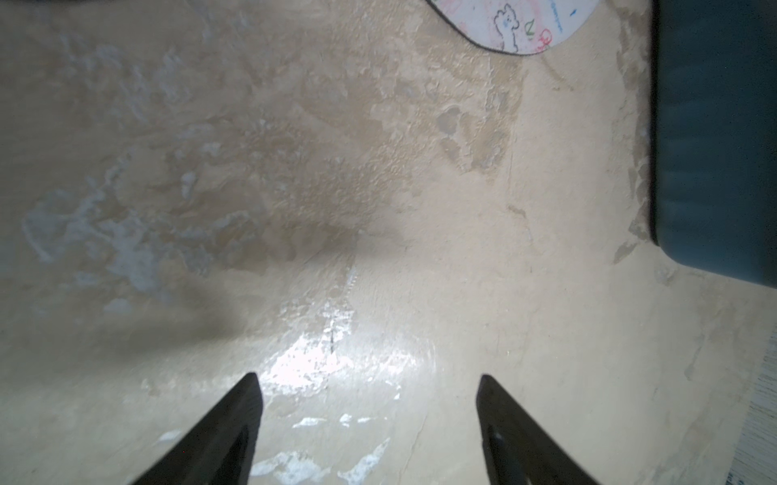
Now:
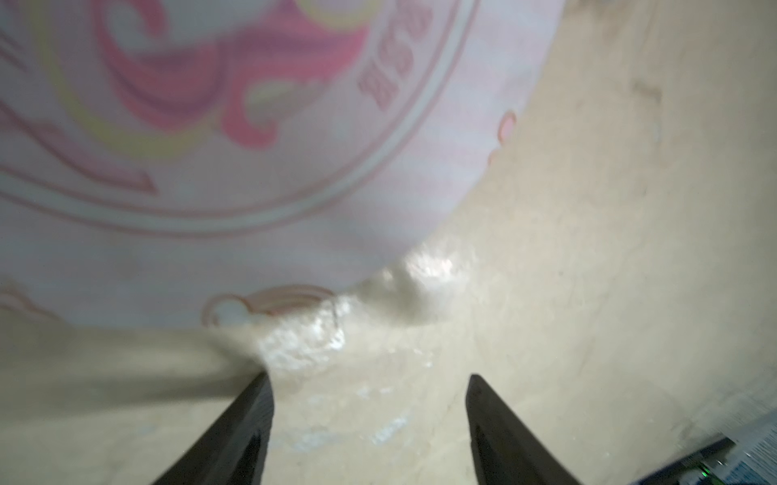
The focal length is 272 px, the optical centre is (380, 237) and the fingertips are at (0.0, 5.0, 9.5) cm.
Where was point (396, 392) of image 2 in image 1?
[371, 423]
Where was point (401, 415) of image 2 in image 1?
[373, 452]
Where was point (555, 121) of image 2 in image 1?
[468, 223]
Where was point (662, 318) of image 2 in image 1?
[572, 374]
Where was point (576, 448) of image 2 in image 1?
out of view
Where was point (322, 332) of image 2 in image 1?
[320, 354]
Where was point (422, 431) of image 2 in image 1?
[391, 474]
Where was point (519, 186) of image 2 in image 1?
[451, 258]
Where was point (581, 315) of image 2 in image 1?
[508, 364]
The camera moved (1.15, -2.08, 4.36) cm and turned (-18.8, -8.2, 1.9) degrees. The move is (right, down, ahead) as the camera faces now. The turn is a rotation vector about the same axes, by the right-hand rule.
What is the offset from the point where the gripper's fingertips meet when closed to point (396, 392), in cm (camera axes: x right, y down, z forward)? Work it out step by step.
Same point in image 1: (371, 423)
Lens distortion: small
Without the rotation = (371, 423) rotated by (18.8, 8.2, -1.9) degrees = (413, 313)
Disparity in y = 313 - 392 = -79 px
Pixels from centre = 313 - 237 = 76 px
Depth = (focal length * move down - pixels from centre * move ahead) / disparity = (272 * (-2.08) - 76 * 4.36) / (-79) = (-565.76 - 331.36) / (-79) = -897.12 / (-79) = 11.4 cm
Right of the camera ~ 0.7 cm
Down from the camera ~ 6.1 cm
From the fingertips = (right, down, depth) - fingertips = (0.7, 6.1, 11.4) - (0.0, 5.0, 9.5) = (0.7, 1.1, 1.9) cm
Between the fingers? maybe
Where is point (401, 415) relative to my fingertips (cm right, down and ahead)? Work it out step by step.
Same point in image 1: (373, 452)
Lens distortion: small
Without the rotation = (373, 452) rotated by (18.8, 8.2, -1.9) degrees = (415, 334)
Disparity in y = 334 - 415 = -81 px
Pixels from centre = 334 - 237 = 97 px
Depth = (focal length * move down - pixels from centre * move ahead) / disparity = (272 * (-2.08) - 97 * 4.36) / (-81) = (-565.76 - 422.92) / (-81) = -988.68 / (-81) = 12.2 cm
Right of the camera ~ 0.9 cm
Down from the camera ~ 7.5 cm
From the fingertips = (right, down, depth) - fingertips = (0.9, 7.5, 12.2) - (0.0, 5.0, 9.5) = (0.9, 2.5, 2.7) cm
Between the fingers? no
